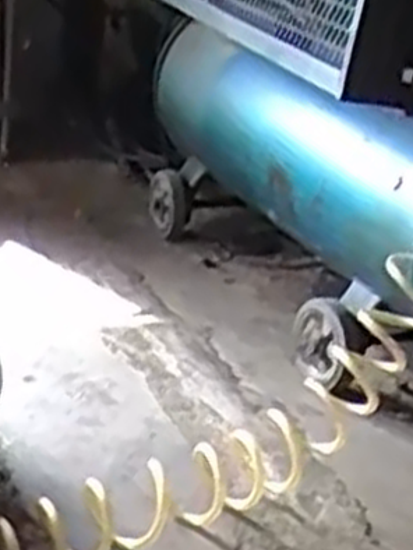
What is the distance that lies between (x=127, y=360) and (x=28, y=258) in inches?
12.83

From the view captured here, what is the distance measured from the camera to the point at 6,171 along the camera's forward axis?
1.884 meters

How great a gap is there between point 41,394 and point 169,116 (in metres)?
0.656

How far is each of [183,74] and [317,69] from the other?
413 mm

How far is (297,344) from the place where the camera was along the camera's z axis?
129.7 cm

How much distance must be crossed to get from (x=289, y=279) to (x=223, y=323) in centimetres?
20.1

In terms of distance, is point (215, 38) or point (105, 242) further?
point (105, 242)

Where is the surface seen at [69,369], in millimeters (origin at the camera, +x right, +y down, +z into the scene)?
(-155, 106, 1209)

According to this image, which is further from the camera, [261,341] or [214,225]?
[214,225]

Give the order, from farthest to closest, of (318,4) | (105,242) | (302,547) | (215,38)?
1. (105,242)
2. (215,38)
3. (318,4)
4. (302,547)

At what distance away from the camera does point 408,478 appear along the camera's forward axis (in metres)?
1.115

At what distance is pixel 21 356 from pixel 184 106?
511 mm

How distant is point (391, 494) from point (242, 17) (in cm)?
59.7

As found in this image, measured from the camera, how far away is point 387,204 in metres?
1.156

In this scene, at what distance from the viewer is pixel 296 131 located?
4.387ft

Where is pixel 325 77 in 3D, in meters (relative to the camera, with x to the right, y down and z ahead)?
(0.127, -0.212, 1.170)

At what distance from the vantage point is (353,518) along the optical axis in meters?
1.030

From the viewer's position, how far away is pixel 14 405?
1131 mm

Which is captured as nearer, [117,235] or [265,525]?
[265,525]

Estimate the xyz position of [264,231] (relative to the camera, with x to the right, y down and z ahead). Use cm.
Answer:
(8.6, -6.6, 163.0)

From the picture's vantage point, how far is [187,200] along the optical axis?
5.249 feet

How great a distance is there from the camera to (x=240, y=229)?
5.496 ft

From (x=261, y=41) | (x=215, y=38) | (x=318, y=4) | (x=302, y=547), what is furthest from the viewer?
(x=215, y=38)
